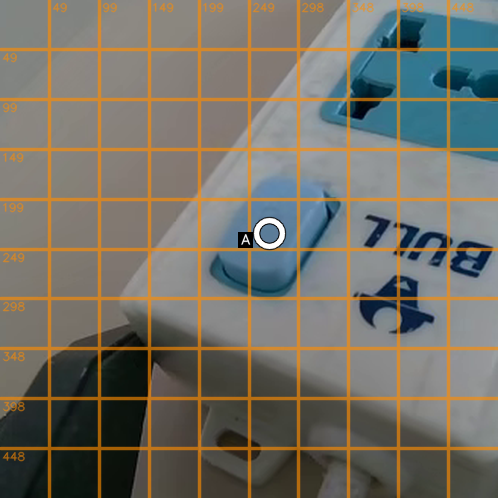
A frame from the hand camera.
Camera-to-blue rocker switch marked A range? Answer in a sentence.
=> The blue rocker switch marked A sits about 8.2 centimeters away.
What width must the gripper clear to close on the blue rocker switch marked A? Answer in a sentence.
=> That'd be about 1.2 centimeters.
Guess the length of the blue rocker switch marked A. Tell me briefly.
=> Roughly 1.8 centimeters at its longest.
